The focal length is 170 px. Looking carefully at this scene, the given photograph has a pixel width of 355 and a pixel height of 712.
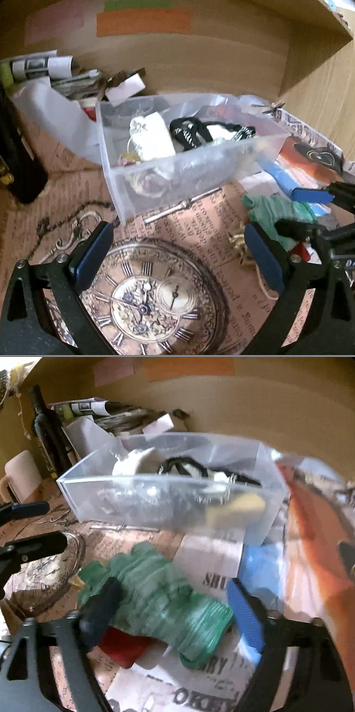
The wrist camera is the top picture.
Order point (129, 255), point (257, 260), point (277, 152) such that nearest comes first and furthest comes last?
point (257, 260), point (129, 255), point (277, 152)

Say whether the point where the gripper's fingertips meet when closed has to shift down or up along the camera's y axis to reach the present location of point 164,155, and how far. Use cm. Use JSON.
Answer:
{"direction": "up", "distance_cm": 6.0}

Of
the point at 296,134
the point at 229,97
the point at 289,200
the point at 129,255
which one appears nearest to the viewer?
the point at 129,255

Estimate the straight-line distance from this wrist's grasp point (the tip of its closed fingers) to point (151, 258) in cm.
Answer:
5.1

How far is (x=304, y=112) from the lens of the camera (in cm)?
35.2

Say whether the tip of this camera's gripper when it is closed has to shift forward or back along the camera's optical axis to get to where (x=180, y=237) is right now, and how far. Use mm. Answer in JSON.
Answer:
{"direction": "forward", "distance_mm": 35}

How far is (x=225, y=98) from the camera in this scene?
306 mm

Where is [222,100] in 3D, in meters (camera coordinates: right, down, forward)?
(0.093, -0.159, 0.312)

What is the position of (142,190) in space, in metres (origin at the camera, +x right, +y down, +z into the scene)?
(-0.030, 0.011, 0.146)

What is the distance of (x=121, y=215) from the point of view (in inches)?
6.13

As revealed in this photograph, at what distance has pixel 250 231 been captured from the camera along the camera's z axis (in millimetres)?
98

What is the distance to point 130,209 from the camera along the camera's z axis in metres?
0.16

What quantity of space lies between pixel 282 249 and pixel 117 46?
0.41 meters

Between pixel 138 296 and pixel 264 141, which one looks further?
pixel 264 141

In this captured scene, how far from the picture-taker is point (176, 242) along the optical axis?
16.0cm

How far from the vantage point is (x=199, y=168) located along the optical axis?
163mm

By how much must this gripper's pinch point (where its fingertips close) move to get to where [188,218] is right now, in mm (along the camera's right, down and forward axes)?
(11, 12, 53)

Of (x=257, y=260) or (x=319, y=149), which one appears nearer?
(x=257, y=260)

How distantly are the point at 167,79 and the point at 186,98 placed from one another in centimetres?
10.5

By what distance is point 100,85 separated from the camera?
0.24m

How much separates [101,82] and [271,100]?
494 millimetres

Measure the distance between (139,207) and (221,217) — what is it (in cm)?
9.3

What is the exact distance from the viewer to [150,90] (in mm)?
350

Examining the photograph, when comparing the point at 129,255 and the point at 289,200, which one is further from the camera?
the point at 289,200

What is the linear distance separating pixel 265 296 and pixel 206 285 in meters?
0.06

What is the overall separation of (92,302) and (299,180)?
13.07 inches

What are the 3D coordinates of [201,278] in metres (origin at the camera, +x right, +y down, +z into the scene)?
(0.022, 0.091, 0.131)
